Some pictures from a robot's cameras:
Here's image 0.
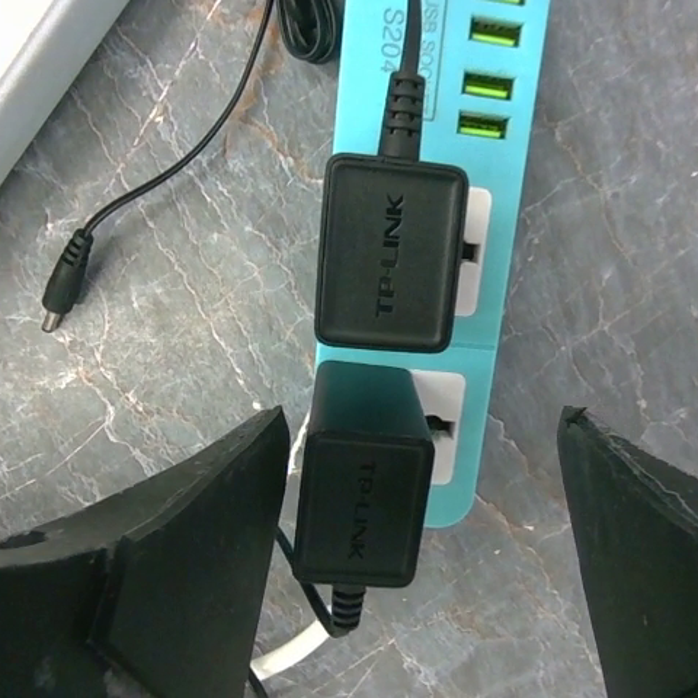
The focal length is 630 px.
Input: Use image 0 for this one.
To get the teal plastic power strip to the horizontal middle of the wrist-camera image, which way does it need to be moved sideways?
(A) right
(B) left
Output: B
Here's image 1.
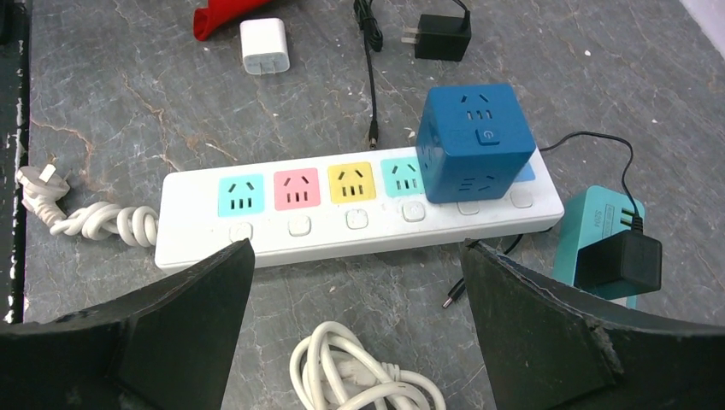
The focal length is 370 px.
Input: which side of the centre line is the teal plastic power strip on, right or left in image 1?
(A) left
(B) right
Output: B
